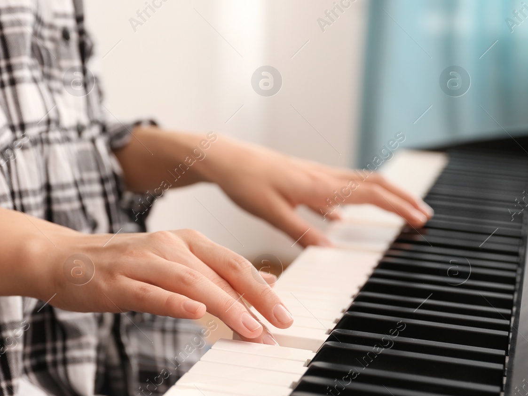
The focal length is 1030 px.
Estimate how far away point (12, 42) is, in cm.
64.5
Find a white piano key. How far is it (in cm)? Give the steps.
Pixel: (246, 374)
Endpoints: (192, 366), (297, 380)
Apparent span = √((297 - 192)² + (380 - 366)²) = 106 px
Actual span ≈ 4.9 cm
Depth = focal length · actual span / apparent span = 1030 · 4.9 / 106 = 47.6 cm
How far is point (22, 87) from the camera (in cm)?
64.5
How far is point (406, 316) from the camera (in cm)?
54.5
